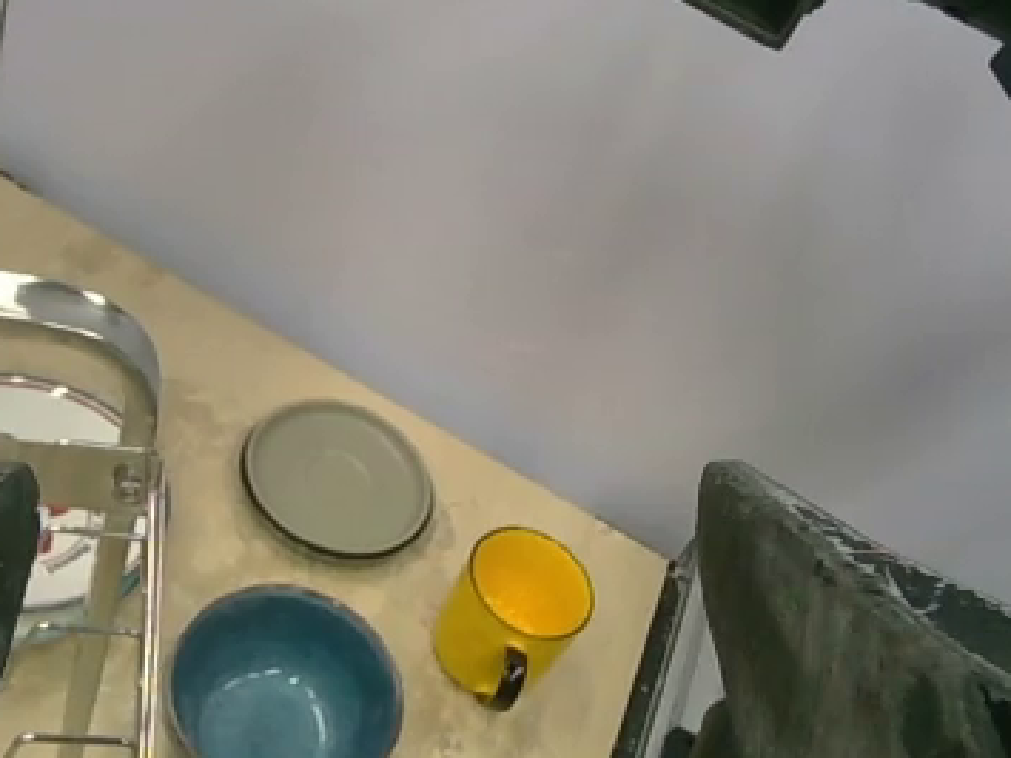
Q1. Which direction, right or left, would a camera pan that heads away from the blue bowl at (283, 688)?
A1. right

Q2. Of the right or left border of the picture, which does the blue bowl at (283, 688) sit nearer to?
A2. left

